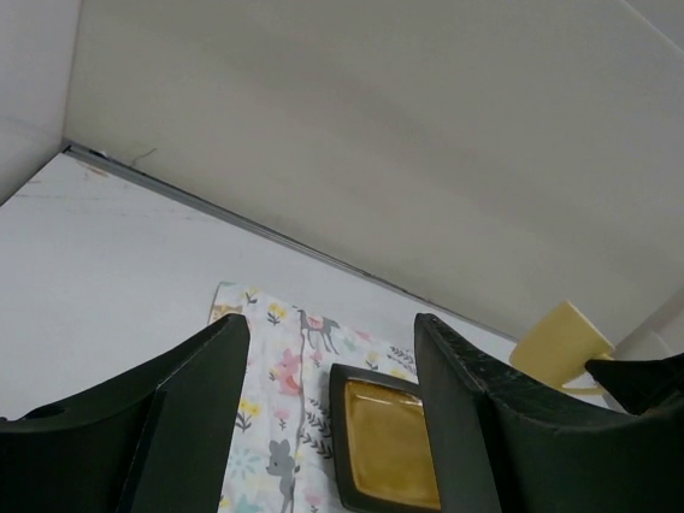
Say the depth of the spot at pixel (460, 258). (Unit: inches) around 34.7 inches
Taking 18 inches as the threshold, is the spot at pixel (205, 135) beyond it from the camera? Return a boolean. true
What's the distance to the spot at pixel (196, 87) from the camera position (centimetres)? around 68.3 centimetres
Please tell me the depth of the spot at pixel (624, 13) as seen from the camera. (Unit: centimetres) around 64.5 centimetres
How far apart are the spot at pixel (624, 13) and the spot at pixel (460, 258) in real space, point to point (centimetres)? around 44.3 centimetres
